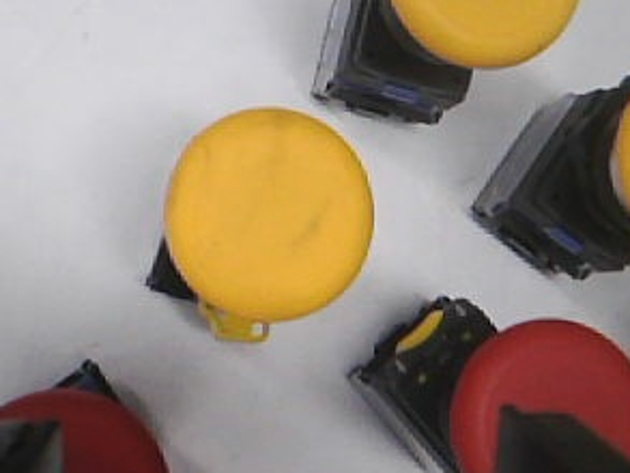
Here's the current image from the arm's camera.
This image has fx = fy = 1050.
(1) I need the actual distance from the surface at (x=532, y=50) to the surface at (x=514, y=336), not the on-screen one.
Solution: 54 millimeters.
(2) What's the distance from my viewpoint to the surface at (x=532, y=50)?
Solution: 201 millimeters.
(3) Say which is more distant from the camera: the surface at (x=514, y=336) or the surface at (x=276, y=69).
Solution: The surface at (x=276, y=69).
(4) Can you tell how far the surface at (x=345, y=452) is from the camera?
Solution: 264 millimeters.
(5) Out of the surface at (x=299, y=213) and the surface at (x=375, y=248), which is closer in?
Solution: The surface at (x=299, y=213).
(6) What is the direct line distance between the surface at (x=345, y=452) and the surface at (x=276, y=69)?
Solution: 97 millimeters.
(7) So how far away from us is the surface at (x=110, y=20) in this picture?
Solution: 256 millimeters.
